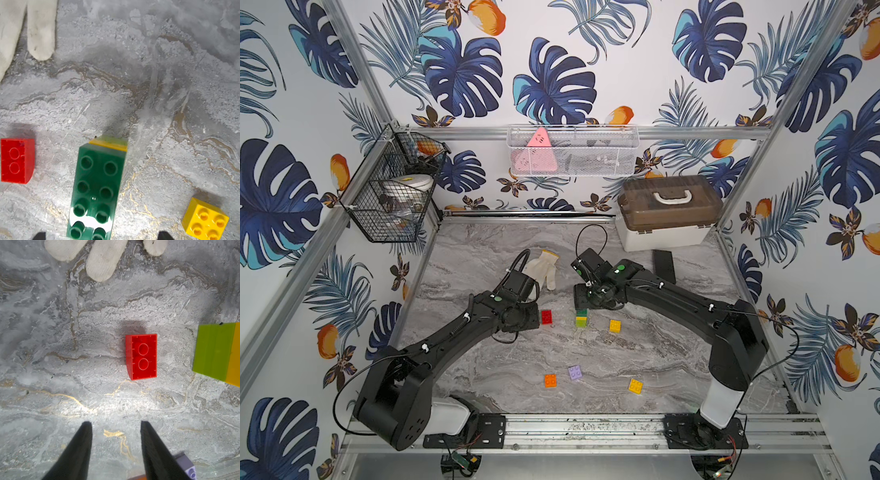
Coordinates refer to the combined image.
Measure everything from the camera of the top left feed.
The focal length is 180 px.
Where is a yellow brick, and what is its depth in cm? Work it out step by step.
Pixel: (204, 221)
Opposite edges: (197, 238), (211, 205)
Size in pixels = sqrt((211 - 197)^2 + (238 - 205)^2) = 36 px
True size: about 3.5 cm
Depth = focal length * true size / size in pixels = 180 * 3.5 / 36 = 17.5 cm
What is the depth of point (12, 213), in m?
0.235
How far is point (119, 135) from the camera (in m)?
0.210
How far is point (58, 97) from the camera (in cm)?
21.7
